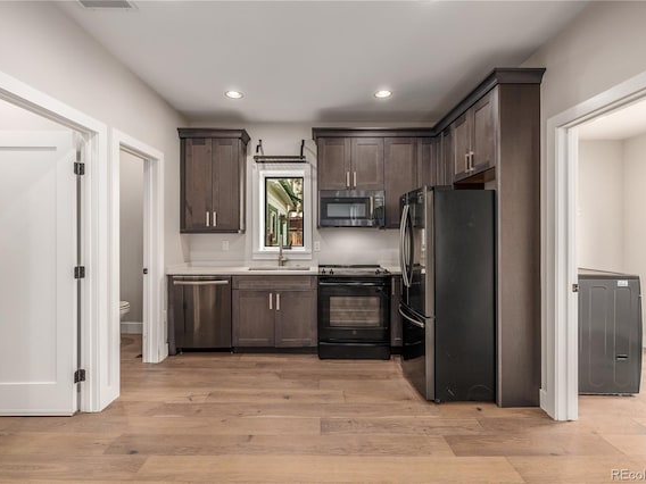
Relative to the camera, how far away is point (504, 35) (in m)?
2.46

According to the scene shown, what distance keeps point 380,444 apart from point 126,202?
4.30 m

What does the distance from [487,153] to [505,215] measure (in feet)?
1.70

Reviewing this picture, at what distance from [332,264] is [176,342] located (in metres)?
2.00

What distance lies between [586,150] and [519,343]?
317cm

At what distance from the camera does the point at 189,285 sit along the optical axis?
372 centimetres

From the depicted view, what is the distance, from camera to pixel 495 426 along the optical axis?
234 centimetres

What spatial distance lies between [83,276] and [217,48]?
6.40 feet

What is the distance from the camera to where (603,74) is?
2.04m

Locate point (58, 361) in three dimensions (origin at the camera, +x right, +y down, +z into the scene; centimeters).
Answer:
(-187, 85, 241)

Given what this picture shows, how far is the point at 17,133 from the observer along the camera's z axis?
237cm

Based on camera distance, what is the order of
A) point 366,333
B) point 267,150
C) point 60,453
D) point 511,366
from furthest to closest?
1. point 267,150
2. point 366,333
3. point 511,366
4. point 60,453

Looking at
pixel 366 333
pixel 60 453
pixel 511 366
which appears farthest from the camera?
pixel 366 333

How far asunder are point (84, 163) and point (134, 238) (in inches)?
94.7

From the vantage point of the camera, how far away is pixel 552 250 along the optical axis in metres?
2.45

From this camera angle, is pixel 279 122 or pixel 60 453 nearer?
pixel 60 453

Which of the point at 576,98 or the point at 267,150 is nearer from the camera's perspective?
the point at 576,98

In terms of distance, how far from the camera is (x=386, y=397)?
9.13ft

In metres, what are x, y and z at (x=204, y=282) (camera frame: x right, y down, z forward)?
(-1.29, 0.44, 3.73)

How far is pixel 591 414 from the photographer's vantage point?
2.50m

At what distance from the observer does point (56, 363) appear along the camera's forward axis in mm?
2413

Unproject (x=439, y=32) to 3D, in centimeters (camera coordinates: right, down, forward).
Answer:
(81, -147, 241)

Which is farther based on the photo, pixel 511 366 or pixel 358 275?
pixel 358 275
